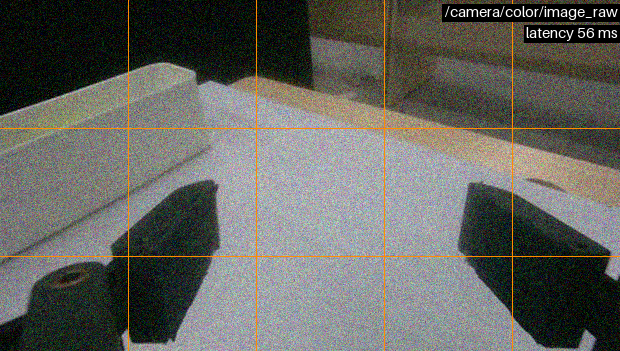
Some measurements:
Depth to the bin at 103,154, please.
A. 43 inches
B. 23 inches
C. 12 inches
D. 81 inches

C

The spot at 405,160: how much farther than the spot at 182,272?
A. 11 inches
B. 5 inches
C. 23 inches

A

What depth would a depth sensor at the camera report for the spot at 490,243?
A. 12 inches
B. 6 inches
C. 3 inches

C

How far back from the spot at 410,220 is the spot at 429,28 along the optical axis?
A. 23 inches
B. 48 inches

B

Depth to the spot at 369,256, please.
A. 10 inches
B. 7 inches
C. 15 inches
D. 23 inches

A

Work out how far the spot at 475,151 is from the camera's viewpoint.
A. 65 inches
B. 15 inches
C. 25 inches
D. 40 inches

B

